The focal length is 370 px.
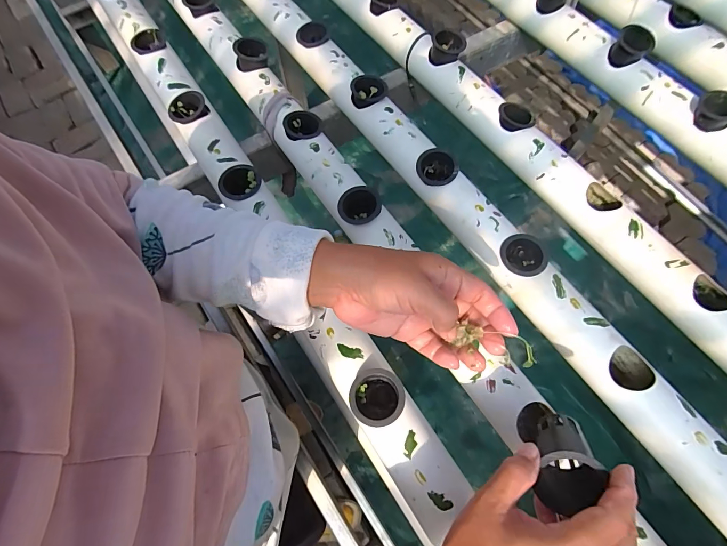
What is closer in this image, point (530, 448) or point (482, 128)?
point (530, 448)

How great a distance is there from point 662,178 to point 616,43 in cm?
109.8

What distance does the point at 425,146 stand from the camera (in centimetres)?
48.1

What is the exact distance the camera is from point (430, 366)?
1.34 meters

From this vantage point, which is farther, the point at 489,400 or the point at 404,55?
the point at 404,55

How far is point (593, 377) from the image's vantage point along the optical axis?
0.39 meters

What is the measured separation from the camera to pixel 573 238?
150.3 cm

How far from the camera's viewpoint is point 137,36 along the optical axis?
567mm

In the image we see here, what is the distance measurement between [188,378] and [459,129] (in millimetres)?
1549

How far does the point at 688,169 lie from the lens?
1650 mm

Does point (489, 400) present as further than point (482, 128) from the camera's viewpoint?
No

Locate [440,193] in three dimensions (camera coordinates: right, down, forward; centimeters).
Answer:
(9.6, -10.0, 45.9)

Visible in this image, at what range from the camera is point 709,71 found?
56.0 cm

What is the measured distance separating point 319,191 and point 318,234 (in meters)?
0.21

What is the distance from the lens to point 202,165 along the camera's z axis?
48.0cm

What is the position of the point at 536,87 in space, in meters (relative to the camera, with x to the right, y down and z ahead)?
(0.879, -0.941, 1.861)

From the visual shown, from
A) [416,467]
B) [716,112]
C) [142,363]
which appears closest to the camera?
[142,363]

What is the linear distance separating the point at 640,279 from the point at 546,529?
1.110 ft

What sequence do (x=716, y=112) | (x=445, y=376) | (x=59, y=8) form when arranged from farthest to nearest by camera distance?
1. (x=59, y=8)
2. (x=445, y=376)
3. (x=716, y=112)

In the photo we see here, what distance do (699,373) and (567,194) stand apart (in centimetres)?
139.8

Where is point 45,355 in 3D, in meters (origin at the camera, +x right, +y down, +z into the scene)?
(-0.139, 0.036, 0.160)

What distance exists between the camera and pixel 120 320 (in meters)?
0.21

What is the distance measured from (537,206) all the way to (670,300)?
1.25 meters
